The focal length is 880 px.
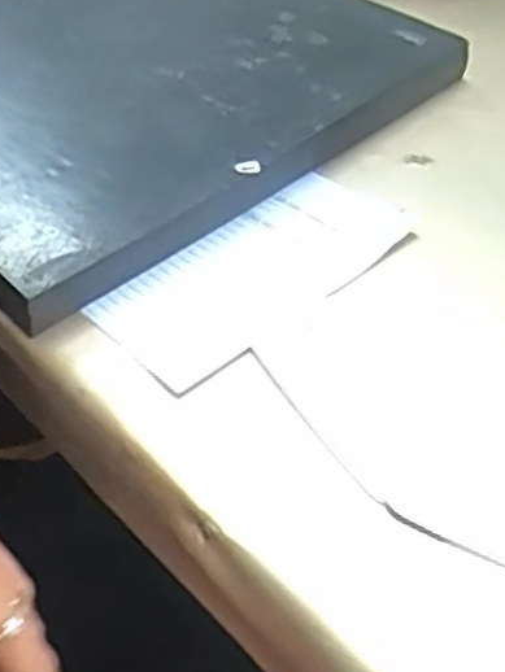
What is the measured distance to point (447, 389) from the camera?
0.400 meters

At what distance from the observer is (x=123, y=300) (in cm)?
39.8

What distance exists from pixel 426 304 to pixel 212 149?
131 millimetres

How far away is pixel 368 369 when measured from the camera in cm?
40.2

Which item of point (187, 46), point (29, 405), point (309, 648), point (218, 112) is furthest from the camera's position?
point (187, 46)

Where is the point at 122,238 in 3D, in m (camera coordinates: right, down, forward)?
(-0.059, -0.044, 0.391)

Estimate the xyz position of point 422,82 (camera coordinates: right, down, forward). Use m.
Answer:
(0.092, -0.139, 0.496)

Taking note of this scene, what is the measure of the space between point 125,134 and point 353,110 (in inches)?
4.72

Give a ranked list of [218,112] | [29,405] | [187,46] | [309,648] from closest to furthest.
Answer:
[309,648] < [29,405] < [218,112] < [187,46]

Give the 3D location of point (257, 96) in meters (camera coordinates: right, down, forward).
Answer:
(0.002, -0.127, 0.469)

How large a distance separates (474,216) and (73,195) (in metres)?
0.193

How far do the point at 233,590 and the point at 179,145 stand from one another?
0.234m

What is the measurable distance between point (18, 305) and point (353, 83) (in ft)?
0.730

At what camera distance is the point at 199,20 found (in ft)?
1.772

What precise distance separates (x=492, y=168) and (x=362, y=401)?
14.9 centimetres

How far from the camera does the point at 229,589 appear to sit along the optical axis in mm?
315

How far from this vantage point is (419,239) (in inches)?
16.75

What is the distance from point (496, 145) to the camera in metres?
0.474

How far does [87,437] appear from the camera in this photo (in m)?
0.359

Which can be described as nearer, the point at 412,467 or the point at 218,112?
the point at 412,467

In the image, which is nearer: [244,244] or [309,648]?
[309,648]

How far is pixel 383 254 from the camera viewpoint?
42.0 cm
